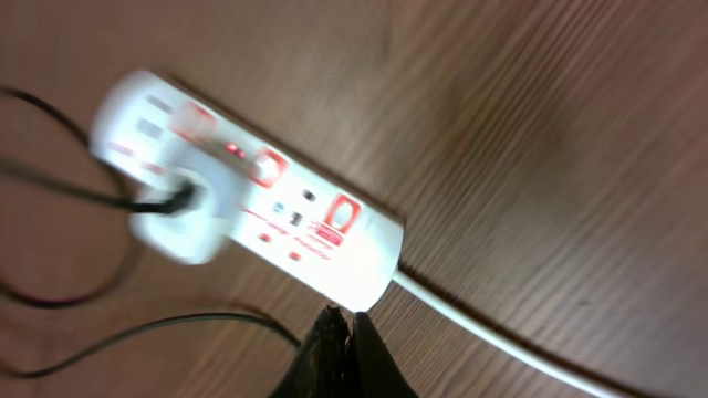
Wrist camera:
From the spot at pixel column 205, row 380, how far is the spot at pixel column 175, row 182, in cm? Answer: 19.0
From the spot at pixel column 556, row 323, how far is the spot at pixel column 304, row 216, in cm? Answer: 18.7
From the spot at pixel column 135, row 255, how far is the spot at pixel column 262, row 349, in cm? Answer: 12.3
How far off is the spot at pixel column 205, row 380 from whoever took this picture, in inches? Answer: 11.5
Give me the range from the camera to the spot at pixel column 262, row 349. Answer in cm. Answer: 27.9
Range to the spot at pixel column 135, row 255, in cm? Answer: 27.6
